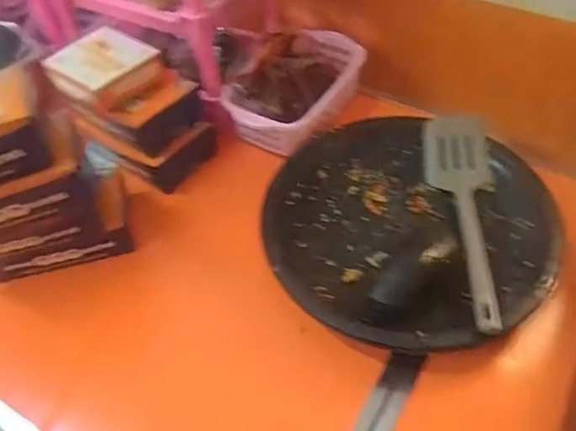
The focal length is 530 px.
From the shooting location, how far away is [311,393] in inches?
25.94

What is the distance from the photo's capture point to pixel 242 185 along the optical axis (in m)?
0.75

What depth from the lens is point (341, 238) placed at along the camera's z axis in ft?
2.14

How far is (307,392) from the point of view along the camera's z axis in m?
0.66

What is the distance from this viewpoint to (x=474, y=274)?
56.3 centimetres

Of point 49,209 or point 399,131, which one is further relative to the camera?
point 399,131

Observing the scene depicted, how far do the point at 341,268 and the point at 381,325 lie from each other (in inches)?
3.99

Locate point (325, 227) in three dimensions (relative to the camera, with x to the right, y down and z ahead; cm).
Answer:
(4.8, 1.5, 66.3)

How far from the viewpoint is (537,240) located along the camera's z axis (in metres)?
0.60

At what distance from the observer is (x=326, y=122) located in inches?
31.22

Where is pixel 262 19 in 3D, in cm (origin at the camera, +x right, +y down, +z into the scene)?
(-4.1, -31.5, 84.4)

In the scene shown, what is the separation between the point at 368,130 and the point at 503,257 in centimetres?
25.2

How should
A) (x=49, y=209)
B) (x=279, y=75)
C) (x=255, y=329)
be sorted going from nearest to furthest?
(x=49, y=209)
(x=255, y=329)
(x=279, y=75)

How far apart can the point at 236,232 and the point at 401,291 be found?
0.914 ft

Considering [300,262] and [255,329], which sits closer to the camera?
[300,262]

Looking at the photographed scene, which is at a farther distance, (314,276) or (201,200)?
(201,200)

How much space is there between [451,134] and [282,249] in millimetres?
278

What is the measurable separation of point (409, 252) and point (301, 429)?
267mm

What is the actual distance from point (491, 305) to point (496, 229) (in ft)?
0.40

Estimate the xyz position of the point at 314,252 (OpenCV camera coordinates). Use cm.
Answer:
(3.3, 4.5, 63.6)

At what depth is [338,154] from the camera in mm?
728

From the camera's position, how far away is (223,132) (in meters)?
0.75

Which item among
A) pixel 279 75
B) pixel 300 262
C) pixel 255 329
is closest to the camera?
pixel 300 262
